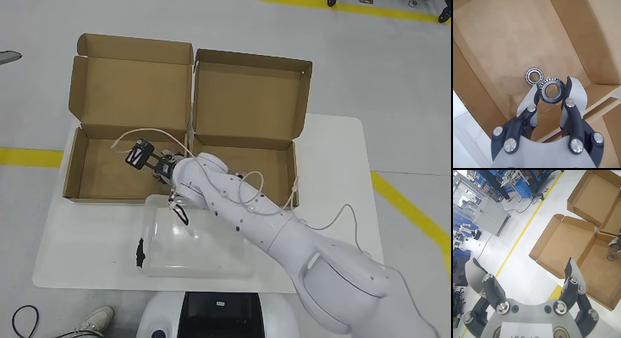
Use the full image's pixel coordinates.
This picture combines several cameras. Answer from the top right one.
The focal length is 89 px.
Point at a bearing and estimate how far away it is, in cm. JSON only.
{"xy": [551, 100], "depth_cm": 12.2}
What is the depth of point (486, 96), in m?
0.162
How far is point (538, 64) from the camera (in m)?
0.178
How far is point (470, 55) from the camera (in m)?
0.158
